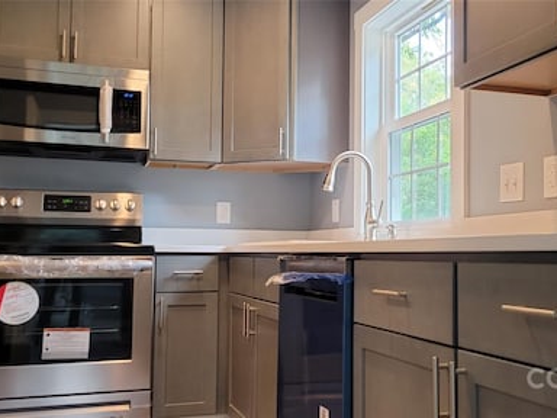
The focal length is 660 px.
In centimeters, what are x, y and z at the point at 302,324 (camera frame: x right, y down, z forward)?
(8, 37, 212)

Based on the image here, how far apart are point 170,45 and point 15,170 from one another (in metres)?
1.01

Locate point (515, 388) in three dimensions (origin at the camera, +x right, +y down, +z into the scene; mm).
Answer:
(417, 315, 1130)

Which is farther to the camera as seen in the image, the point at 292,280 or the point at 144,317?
the point at 144,317

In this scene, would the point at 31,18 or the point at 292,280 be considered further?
the point at 31,18

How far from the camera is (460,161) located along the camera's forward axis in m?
2.24

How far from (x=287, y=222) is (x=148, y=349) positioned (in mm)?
1188

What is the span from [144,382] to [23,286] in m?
0.66

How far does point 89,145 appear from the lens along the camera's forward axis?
3201 millimetres

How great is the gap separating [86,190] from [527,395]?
281cm

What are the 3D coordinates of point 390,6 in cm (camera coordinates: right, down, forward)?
(50, -90, 290)

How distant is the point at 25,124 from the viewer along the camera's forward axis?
3134mm

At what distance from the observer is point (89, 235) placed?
3369mm

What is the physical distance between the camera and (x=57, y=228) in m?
3.34

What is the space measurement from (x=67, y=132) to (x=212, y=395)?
1420 millimetres

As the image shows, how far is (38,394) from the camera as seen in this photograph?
2.83 m

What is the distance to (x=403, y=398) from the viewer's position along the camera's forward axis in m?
1.50

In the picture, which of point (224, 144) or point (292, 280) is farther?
point (224, 144)

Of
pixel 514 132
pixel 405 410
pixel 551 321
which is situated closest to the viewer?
pixel 551 321

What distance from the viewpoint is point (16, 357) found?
111 inches

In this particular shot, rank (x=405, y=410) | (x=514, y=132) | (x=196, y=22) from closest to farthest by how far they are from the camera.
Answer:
(x=405, y=410), (x=514, y=132), (x=196, y=22)

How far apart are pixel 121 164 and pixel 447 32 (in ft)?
6.10

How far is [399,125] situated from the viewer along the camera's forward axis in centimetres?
299
